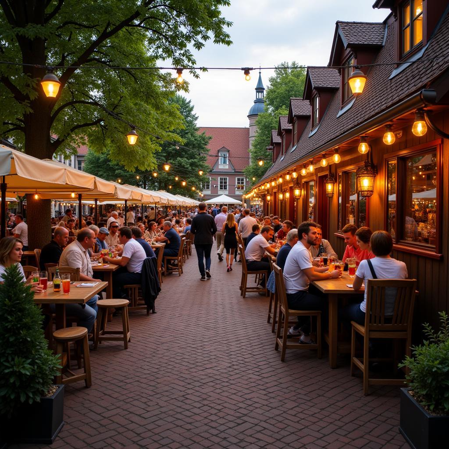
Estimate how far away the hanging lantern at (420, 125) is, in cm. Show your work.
Edge pixels: (421, 111), (414, 135)
Physical size: about 32.1 cm
Size in the image = sqrt((421 - 414)^2 + (135 - 111)^2) = 25 px
Focal length: about 410 px
Depth = focal length * physical size / size in the image = 410 * 32.1 / 25 = 526.4 cm
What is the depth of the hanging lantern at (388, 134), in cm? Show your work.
Edge pixels: (389, 124), (389, 145)
Physical size: about 32.5 cm
Size in the image = 145 - 124 = 21 px
Depth = focal length * physical size / size in the image = 410 * 32.5 / 21 = 634.5 cm
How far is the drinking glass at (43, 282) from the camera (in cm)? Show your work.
Edge pixels: (43, 271), (43, 290)
Physical size: about 25.5 cm
Size in the image = 290 - 271 = 19 px
Depth = focal length * physical size / size in the image = 410 * 25.5 / 19 = 550.3 cm
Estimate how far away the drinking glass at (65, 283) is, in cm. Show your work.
Edge pixels: (65, 273), (66, 294)
Physical size: about 25.3 cm
Size in the image = sqrt((66 - 65)^2 + (294 - 273)^2) = 21 px
Depth = focal length * physical size / size in the image = 410 * 25.3 / 21 = 494.0 cm
